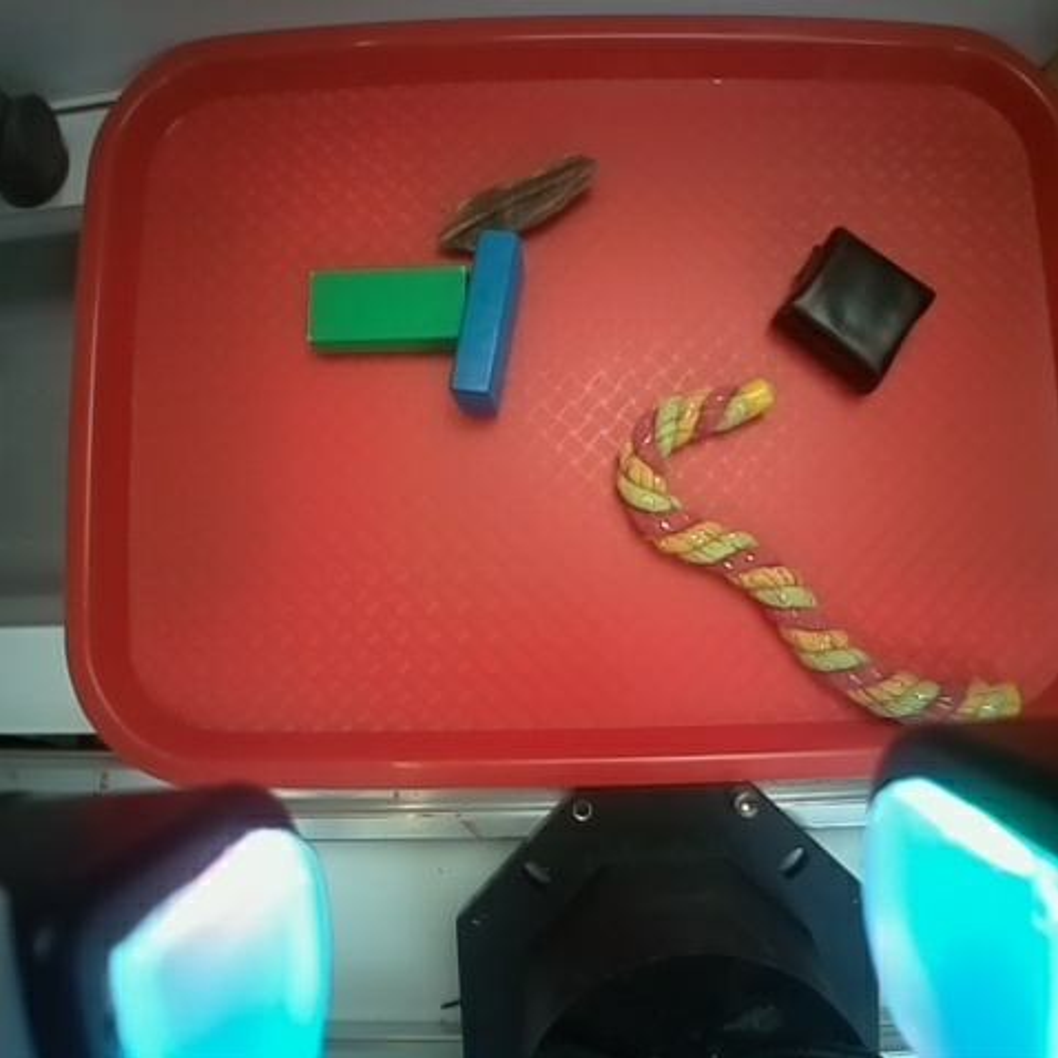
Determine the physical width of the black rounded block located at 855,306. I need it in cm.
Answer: 4.6 centimetres
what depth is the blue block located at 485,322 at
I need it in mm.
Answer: 257 millimetres
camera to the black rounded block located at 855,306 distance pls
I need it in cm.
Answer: 26.6 centimetres
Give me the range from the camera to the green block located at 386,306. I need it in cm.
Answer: 27.3 centimetres
